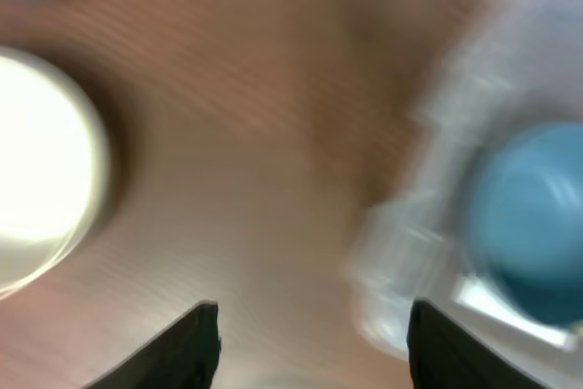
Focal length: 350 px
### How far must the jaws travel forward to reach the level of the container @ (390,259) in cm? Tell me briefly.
Looks like 21.0 cm.

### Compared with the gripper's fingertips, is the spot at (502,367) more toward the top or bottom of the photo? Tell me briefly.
The spot at (502,367) is closer to the bottom edge than the gripper's fingertips.

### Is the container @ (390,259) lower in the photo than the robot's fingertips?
No.

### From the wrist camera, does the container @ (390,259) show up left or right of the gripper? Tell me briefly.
Easy: right.

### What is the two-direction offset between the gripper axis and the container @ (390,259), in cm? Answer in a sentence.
The gripper should go 8.4 cm right and 13.5 cm down.

